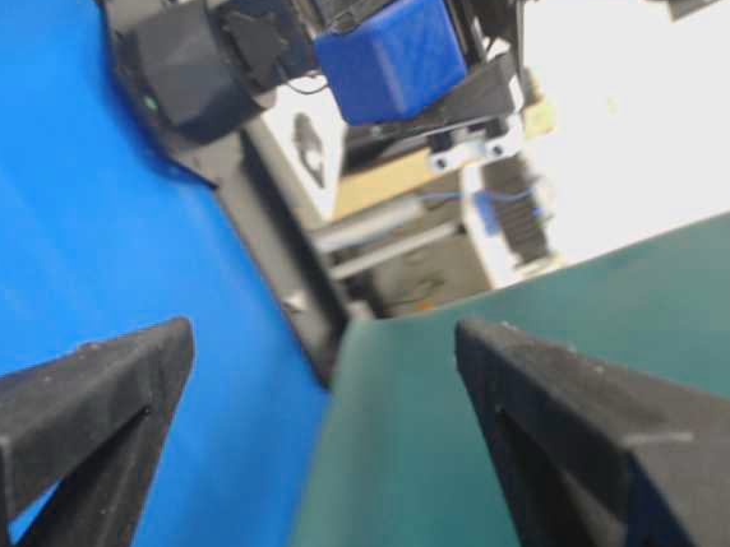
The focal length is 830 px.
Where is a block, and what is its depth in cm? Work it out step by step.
Location: (389, 52)
Edge pixels: (332, 88), (455, 34)
Size in the image = sqrt((455 - 332)^2 + (88 - 34)^2) = 134 px
Real size: about 5.4 cm
Distance from the camera = focal length * real size / size in the image = 830 * 5.4 / 134 = 33.4 cm
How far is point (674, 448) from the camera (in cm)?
9.0
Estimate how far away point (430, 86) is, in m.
0.327
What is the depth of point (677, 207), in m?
2.832
